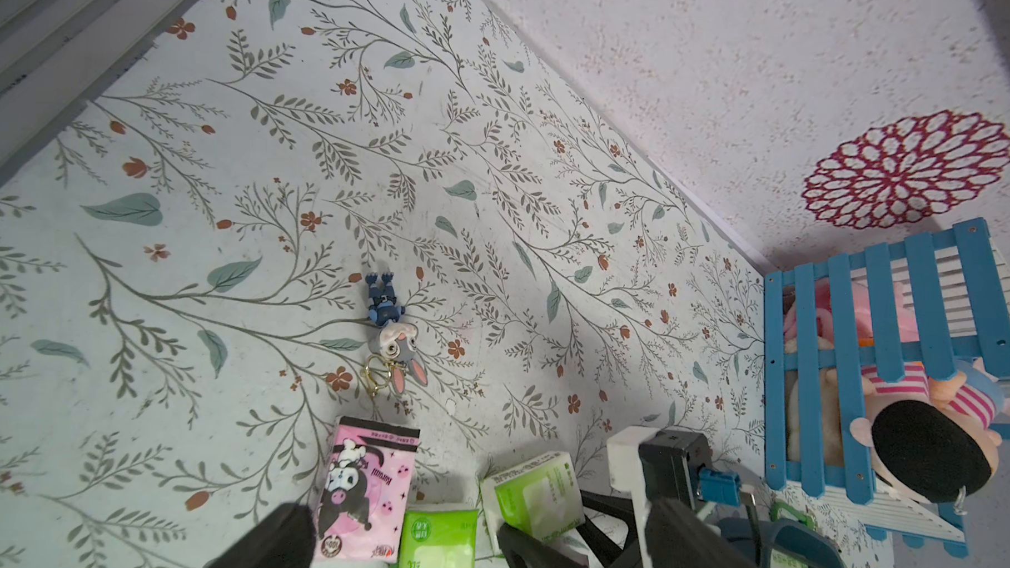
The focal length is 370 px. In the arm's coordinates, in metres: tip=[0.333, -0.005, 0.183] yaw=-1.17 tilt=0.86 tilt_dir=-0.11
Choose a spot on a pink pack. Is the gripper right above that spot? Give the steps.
Pink pack: at (362, 487)
Spot straight below the gripper: (364, 459)
Offset right in the image ≈ 0.000 m
Offset up in the image ≈ -0.015 m
Image right, in the arm's axes = (cos(yaw), sin(yaw)) = (cos(-1.17), sin(-1.17)) = (0.390, -0.921)
Image up, in the arm's axes = (-sin(yaw), cos(yaw)) = (0.921, 0.390)
Move = offset right * image right + offset up * image up = 0.000 * (0.390, -0.921) + (-0.015) * (0.921, 0.390) = (-0.014, -0.006) m
Target = tip + move = (0.333, -0.005) + (-0.014, -0.006) = (0.319, -0.011) m
Length of the move = sqrt((-0.014)^2 + (-0.006)^2) = 0.015 m
Lined up (within 0.02 m)? 0.015 < 0.02, so yes
